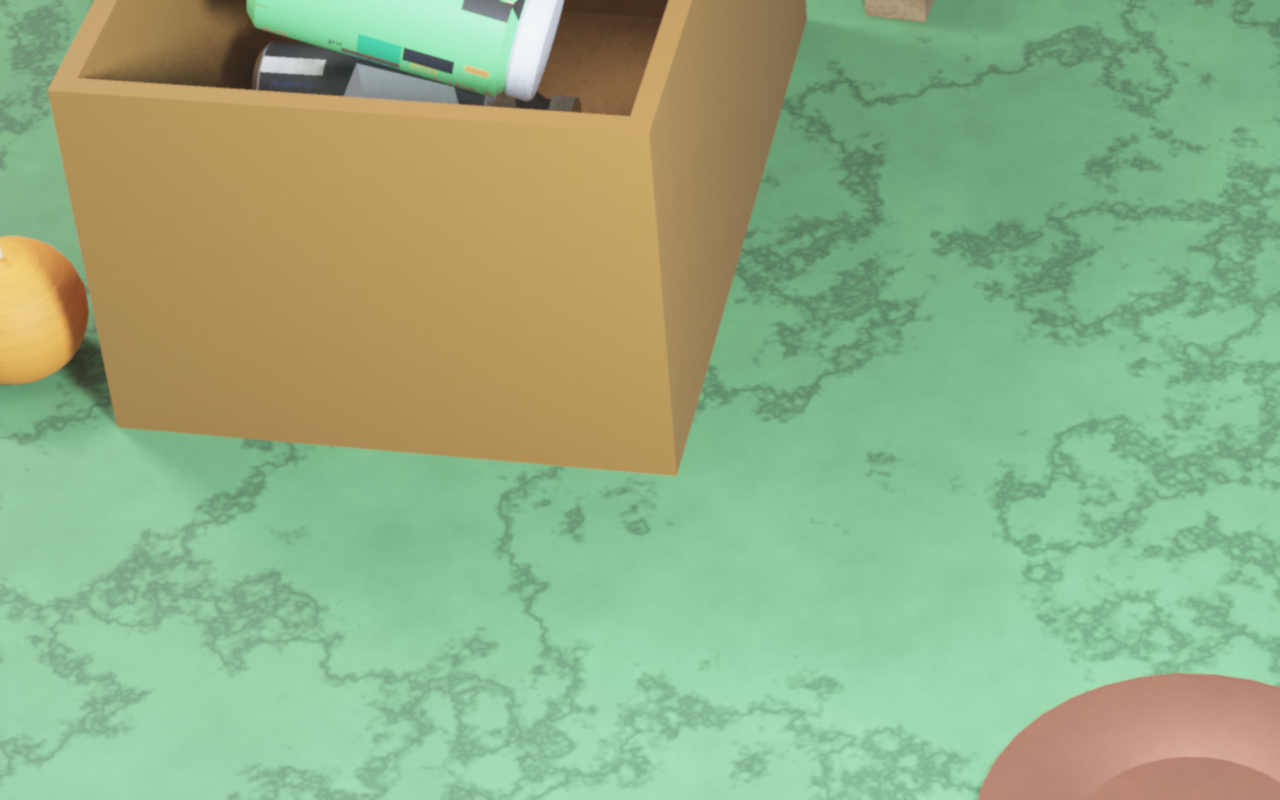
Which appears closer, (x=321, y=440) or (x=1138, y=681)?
(x=1138, y=681)

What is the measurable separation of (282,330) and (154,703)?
0.21m

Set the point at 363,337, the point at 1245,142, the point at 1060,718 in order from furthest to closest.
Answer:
the point at 1245,142, the point at 363,337, the point at 1060,718

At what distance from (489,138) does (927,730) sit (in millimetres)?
351

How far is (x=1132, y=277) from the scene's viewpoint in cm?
206.9

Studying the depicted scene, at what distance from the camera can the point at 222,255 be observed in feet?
6.35

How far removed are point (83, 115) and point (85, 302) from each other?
17.8 cm

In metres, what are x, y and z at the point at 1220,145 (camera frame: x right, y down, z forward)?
(0.323, -0.141, 2.150)

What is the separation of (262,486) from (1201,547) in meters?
0.48

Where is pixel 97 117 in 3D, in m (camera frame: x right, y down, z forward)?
(-0.265, -0.138, 1.892)

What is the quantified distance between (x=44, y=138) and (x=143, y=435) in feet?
0.91

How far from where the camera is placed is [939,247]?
2.10 m

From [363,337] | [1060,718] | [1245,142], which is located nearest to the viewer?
[1060,718]

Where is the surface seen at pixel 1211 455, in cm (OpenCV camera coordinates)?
(29.0, 2.8, 195.9)

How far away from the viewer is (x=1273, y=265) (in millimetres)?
2069

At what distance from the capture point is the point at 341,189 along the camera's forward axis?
189.2cm

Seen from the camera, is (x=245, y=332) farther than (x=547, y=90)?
No

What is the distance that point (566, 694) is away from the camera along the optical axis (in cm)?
186.2

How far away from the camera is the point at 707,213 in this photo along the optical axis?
2.00 m

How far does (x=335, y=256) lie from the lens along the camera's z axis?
1.92m

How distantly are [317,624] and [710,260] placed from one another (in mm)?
290

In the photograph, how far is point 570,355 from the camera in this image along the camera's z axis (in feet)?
6.34

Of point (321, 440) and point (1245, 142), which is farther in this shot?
point (1245, 142)
